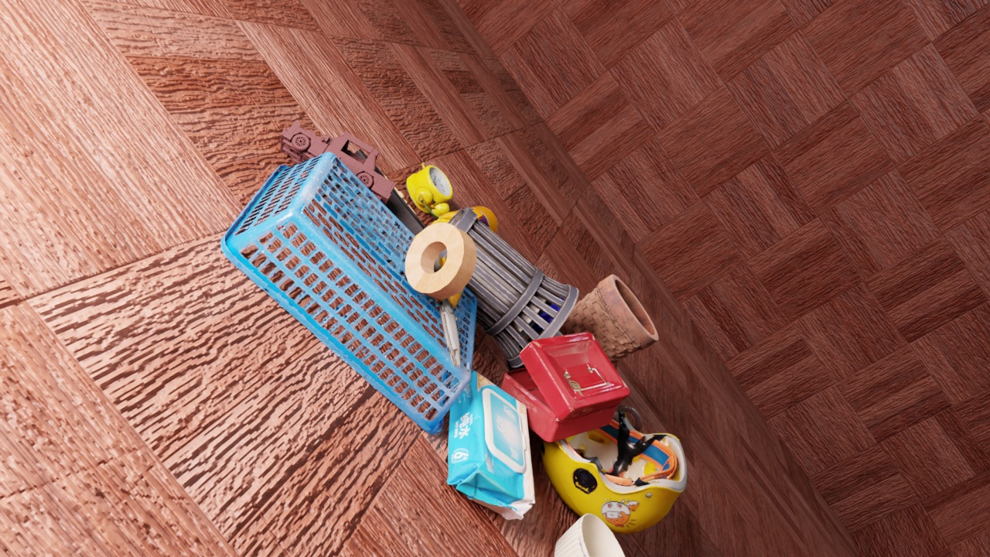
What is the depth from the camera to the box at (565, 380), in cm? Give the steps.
Edges: (534, 340), (593, 428)
Physical span across the view: about 16.1 cm
Span in the image = sqrt((593 - 534)^2 + (428 - 340)^2) = 106 px
Focal length: about 710 px
Depth = focal length * physical span / span in the image = 710 * 16.1 / 106 = 107.8 cm
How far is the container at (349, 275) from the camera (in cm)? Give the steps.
Edges: (260, 188), (471, 374)
Physical span across the view: about 37.1 cm
Span in the image = sqrt((471 - 260)^2 + (374 - 188)^2) = 281 px
Depth = focal length * physical span / span in the image = 710 * 37.1 / 281 = 93.7 cm
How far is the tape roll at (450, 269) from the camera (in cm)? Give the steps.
Edges: (439, 222), (439, 300)
Physical span across the view: about 9.9 cm
Span in the image = 300 - 222 = 78 px
Depth = focal length * physical span / span in the image = 710 * 9.9 / 78 = 90.1 cm
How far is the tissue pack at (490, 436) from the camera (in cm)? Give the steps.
Edges: (489, 380), (489, 509)
Physical span across the view: about 17.3 cm
Span in the image = 509 - 380 = 129 px
Depth = focal length * physical span / span in the image = 710 * 17.3 / 129 = 95.2 cm
